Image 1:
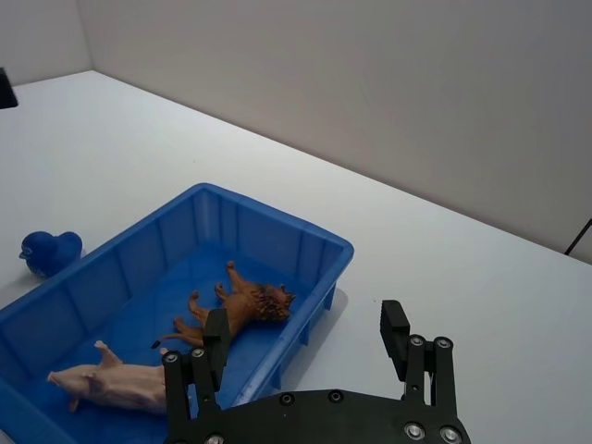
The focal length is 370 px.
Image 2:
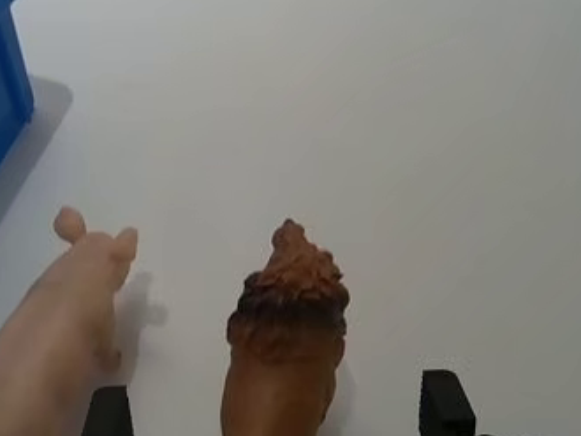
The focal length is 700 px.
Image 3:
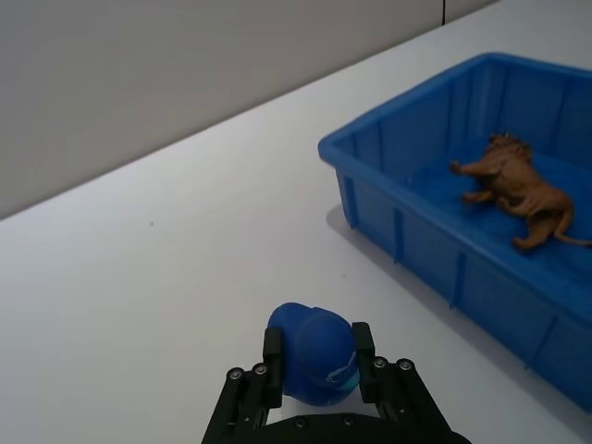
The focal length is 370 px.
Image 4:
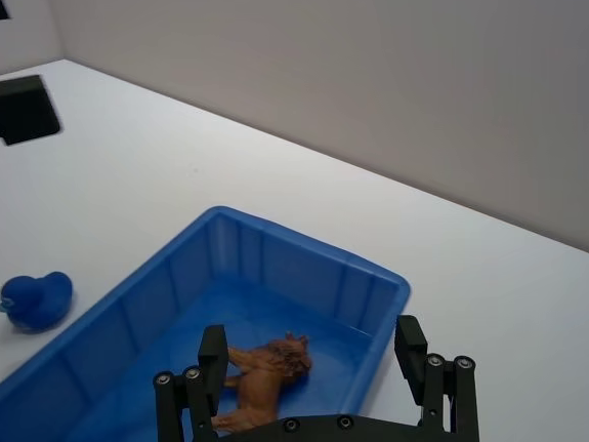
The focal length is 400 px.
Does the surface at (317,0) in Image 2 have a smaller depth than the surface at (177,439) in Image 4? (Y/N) N
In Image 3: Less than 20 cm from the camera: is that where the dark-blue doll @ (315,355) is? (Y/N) Y
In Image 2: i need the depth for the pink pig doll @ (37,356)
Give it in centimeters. 18.7 cm
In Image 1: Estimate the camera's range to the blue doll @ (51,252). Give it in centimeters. 34.6 cm
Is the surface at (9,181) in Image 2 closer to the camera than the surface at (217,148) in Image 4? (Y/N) Y
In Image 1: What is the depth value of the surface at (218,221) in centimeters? 39.3 cm
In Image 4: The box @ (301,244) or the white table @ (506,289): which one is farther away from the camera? the white table
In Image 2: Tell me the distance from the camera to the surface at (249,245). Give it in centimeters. 27.7 cm
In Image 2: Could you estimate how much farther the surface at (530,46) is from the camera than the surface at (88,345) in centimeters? 17.3 cm
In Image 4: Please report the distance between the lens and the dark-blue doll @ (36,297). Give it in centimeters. 31.2 cm
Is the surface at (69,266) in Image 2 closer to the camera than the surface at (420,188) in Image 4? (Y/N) Y
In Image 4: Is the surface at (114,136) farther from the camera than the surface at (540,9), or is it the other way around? the surface at (114,136)
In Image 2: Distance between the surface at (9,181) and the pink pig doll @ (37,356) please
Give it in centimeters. 12.7 cm
